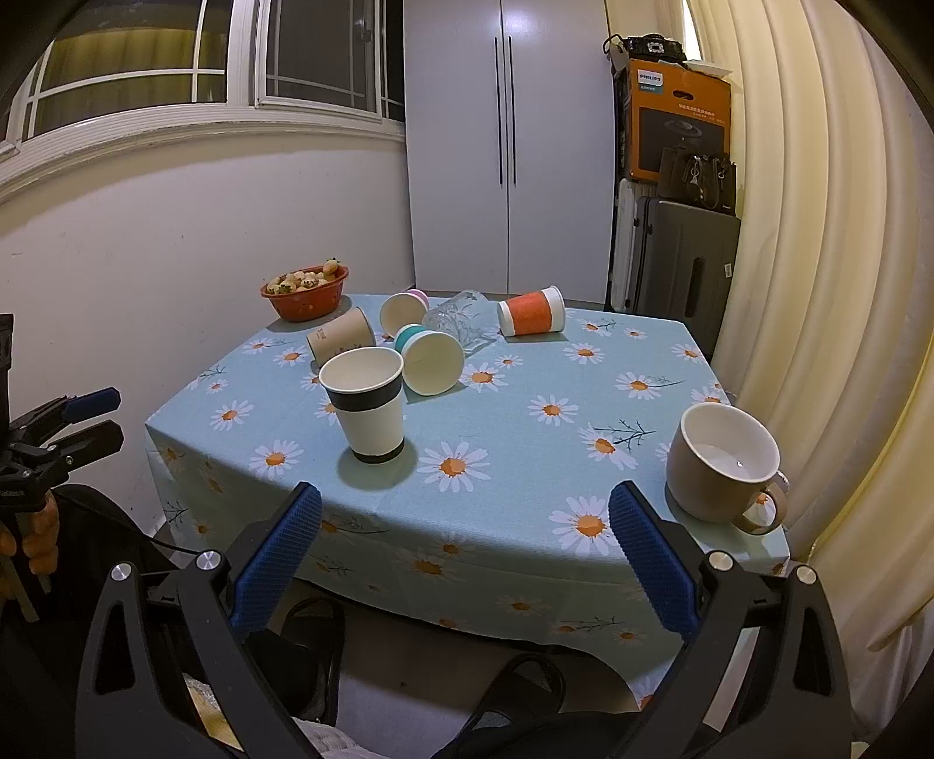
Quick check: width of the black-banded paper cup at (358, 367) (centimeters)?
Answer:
5.9
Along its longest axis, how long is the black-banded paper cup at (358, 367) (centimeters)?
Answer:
10.5
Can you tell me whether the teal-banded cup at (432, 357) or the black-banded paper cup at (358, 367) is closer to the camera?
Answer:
black-banded paper cup
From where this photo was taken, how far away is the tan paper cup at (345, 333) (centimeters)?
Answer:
46.9
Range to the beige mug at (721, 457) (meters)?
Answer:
0.271
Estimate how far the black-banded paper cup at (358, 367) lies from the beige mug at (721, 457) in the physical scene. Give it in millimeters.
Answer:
356
